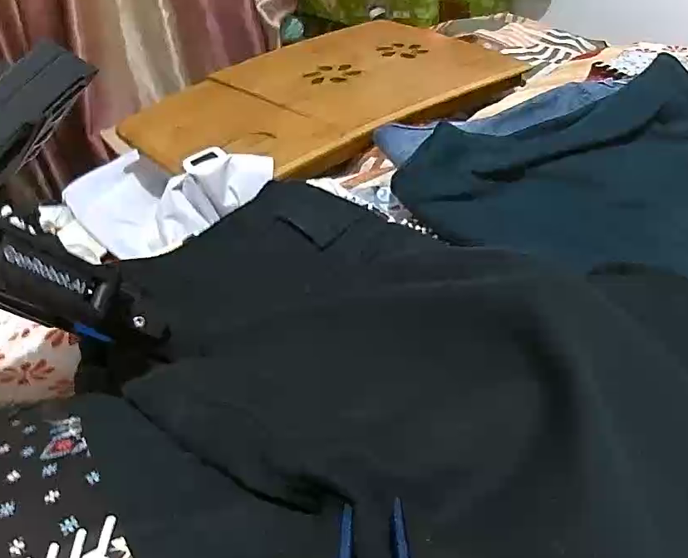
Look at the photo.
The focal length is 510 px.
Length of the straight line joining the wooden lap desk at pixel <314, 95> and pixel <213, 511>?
58.7 cm.
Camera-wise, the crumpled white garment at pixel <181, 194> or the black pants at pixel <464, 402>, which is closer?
The black pants.
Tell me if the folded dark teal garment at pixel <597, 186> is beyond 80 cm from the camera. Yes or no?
No.
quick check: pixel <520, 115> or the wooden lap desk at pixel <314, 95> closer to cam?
Pixel <520, 115>.
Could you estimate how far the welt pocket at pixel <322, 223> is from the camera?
31.0 cm.
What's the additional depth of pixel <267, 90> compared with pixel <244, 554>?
55.0 cm.
